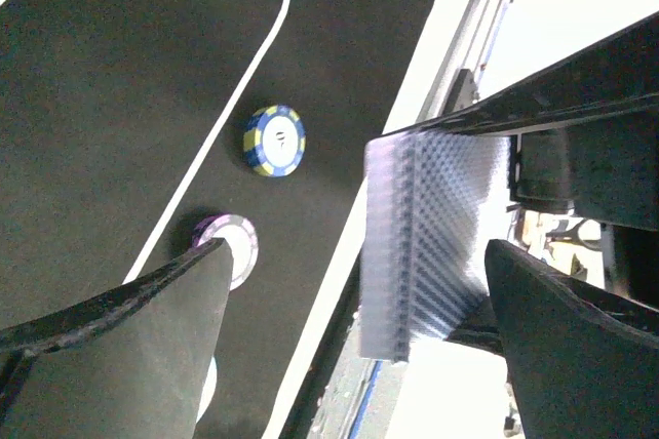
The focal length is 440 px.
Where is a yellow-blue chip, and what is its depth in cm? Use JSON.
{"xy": [275, 138], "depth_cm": 24.6}
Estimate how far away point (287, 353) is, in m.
0.285
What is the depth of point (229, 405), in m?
0.246
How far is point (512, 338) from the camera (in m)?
0.120
